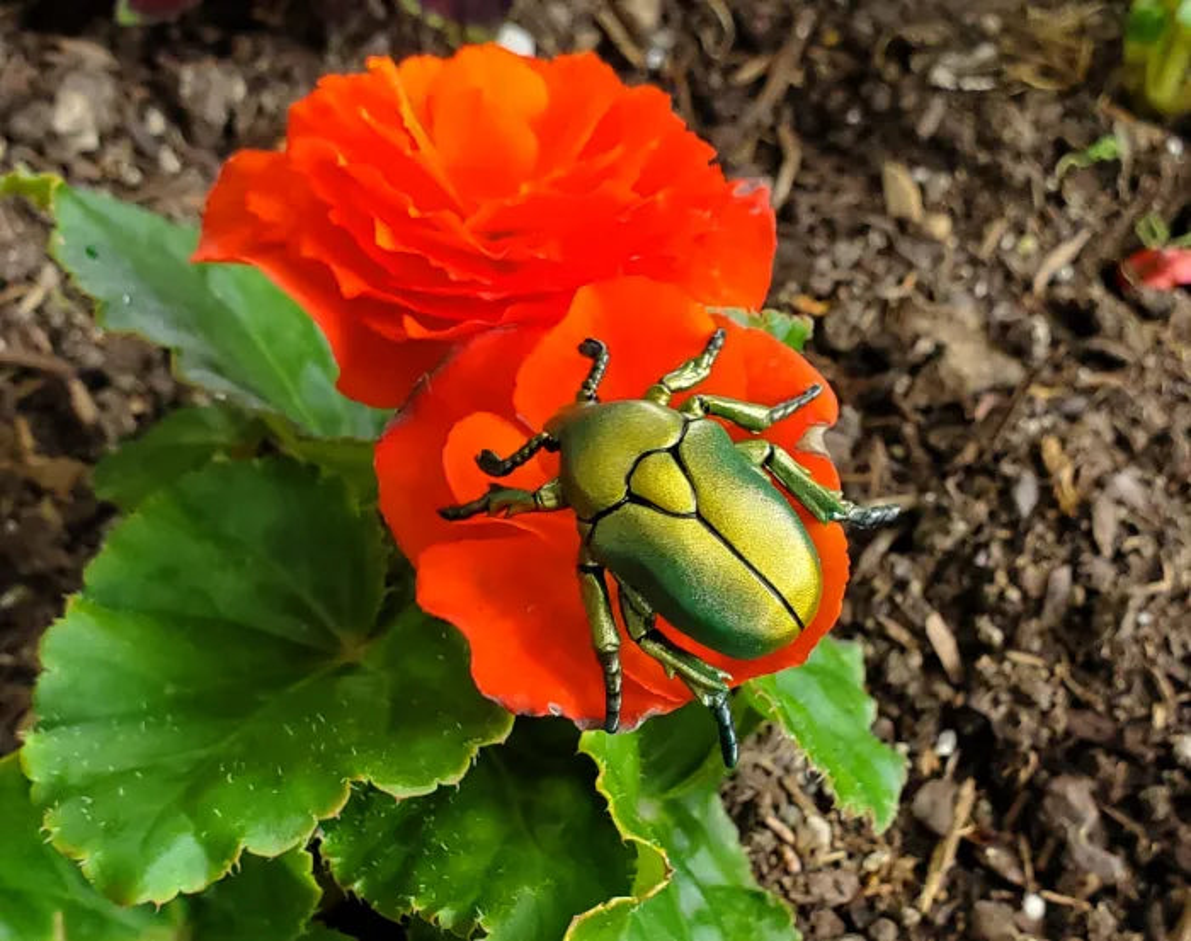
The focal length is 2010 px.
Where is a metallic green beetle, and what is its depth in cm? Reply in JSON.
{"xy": [681, 524], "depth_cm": 19.8}
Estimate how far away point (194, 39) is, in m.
0.379
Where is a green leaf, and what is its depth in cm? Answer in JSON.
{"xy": [237, 683], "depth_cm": 25.1}
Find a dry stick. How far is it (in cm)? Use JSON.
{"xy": [948, 844], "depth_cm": 29.3}
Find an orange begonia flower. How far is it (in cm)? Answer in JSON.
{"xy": [477, 205], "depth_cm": 22.1}
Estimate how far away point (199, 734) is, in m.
0.243
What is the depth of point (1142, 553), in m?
0.312
